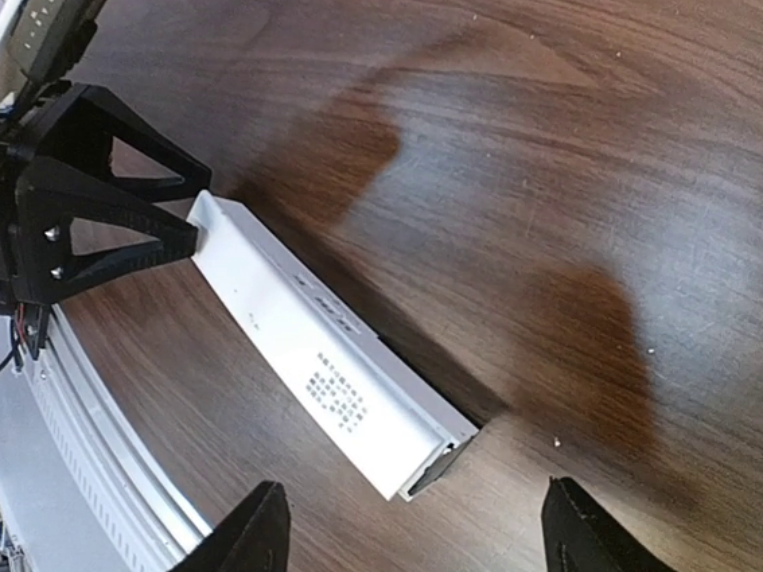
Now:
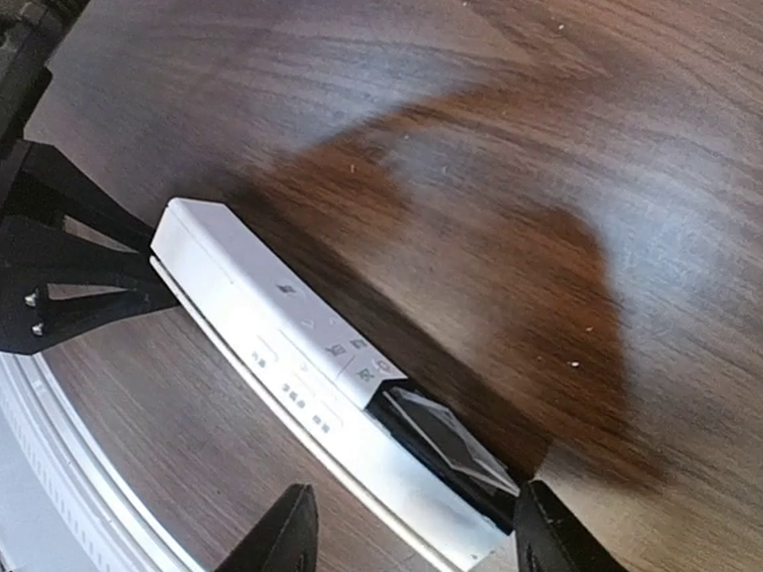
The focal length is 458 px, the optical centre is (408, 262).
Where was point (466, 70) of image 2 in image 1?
[538, 95]
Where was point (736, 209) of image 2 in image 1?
out of view
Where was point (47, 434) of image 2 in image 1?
[101, 456]
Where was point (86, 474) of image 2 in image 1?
[143, 496]
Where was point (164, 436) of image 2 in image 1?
[235, 452]
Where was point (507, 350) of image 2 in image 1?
[589, 342]
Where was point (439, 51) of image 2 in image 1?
[513, 79]
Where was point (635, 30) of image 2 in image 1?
[682, 53]
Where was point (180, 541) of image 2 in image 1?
hidden
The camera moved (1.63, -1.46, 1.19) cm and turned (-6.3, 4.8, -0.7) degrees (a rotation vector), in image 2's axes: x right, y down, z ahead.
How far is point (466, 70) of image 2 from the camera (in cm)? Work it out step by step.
Match in image 1: (538, 95)
Lens distortion: too large to triangulate
Depth by eye ≈ 13.3 cm
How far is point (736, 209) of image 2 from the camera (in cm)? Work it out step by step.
Match in image 1: out of view, so can't triangulate
Depth by eye ≈ 10.2 cm
